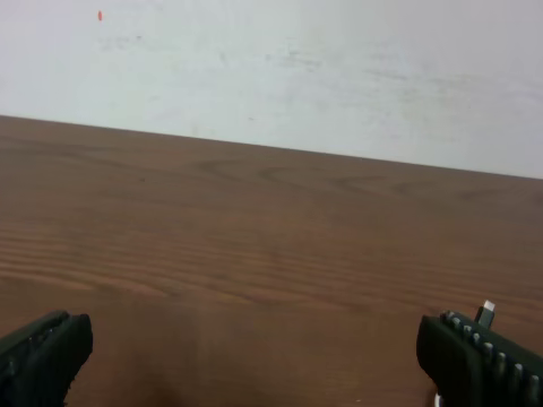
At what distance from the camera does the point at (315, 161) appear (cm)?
~59.4 cm.

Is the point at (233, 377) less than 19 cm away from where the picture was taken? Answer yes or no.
No.

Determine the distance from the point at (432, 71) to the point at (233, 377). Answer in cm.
~51.8 cm.

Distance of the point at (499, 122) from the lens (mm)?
~608 mm.

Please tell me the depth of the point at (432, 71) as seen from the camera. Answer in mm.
~562 mm.

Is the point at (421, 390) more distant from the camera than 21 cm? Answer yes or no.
Yes.

